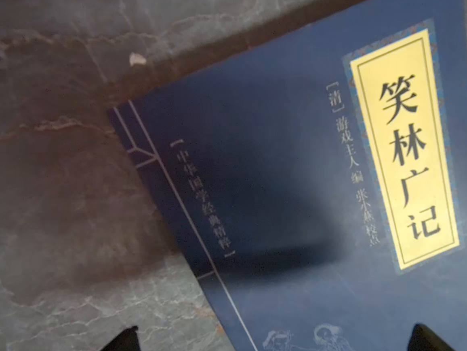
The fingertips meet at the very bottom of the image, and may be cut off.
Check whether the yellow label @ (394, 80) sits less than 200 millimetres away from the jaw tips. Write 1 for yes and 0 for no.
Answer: 1
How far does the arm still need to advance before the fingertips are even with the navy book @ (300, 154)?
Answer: About 0.041 metres.
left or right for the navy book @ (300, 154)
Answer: That's right.
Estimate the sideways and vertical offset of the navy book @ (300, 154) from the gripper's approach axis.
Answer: Go 0.011 metres right and 0.050 metres up.
